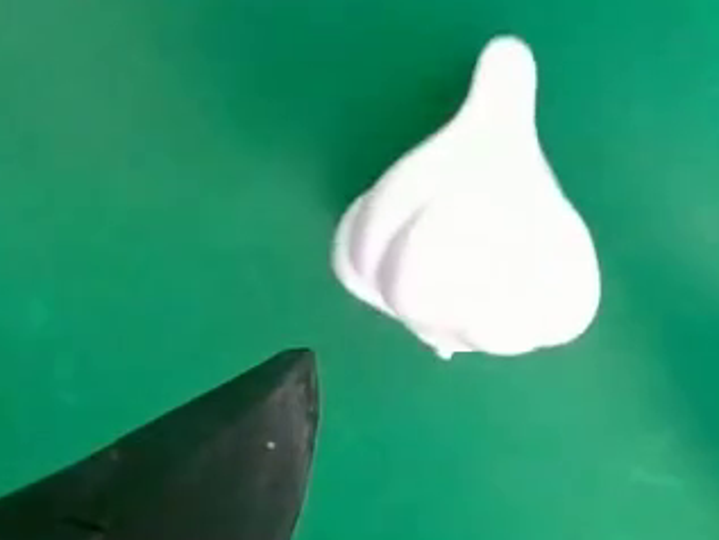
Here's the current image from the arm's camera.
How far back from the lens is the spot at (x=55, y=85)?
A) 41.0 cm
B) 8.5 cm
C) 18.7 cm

C)

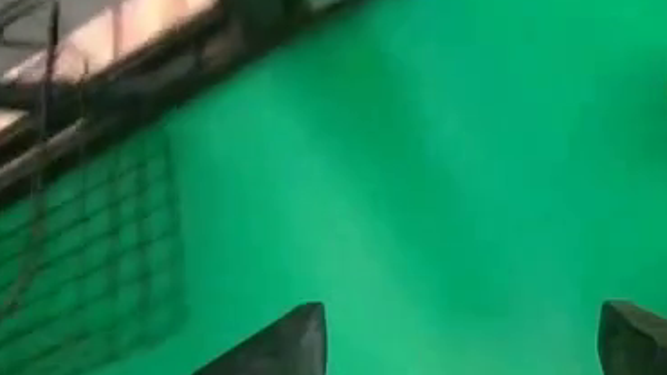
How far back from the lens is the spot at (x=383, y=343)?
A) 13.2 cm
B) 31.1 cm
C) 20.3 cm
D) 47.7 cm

B)

